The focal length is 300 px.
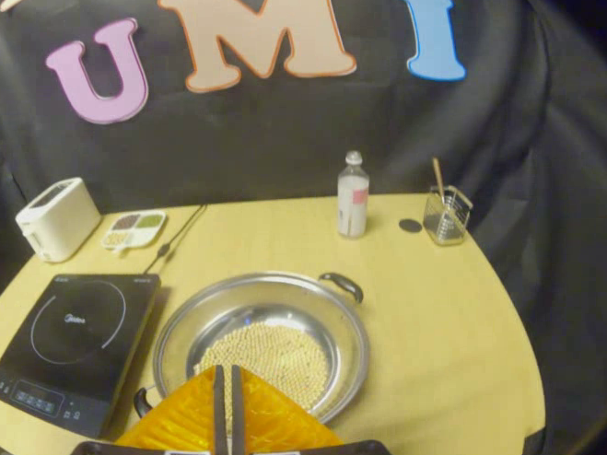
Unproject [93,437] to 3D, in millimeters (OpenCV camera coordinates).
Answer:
(-231, 292, 199)

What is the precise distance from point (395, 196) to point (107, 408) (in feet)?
2.616

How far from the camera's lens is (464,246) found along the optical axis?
1.922 feet

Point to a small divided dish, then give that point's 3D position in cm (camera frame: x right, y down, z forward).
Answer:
(134, 228), at (-42.0, -0.1, 65.3)

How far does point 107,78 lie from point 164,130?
0.211 m

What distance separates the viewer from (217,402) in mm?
93

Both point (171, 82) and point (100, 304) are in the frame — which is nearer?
point (100, 304)

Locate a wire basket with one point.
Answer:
(445, 217)

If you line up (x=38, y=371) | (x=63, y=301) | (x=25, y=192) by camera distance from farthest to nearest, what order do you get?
(x=25, y=192) → (x=63, y=301) → (x=38, y=371)

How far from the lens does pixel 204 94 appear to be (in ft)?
1.864

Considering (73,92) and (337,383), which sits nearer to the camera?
(337,383)

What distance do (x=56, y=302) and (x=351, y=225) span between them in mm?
603

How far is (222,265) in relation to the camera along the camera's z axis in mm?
565

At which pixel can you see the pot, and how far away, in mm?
[261, 349], 398 mm

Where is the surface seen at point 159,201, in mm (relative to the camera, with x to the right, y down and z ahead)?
(-387, -87, 736)

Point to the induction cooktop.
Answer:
(76,349)

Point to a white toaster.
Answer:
(57, 217)

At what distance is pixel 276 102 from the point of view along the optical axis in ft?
1.970

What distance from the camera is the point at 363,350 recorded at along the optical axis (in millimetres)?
322

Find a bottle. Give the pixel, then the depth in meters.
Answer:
[352, 196], 0.563 meters

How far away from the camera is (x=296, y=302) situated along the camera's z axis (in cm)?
41.9

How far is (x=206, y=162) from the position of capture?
67.9 cm

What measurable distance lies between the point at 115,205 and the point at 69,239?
0.195 metres
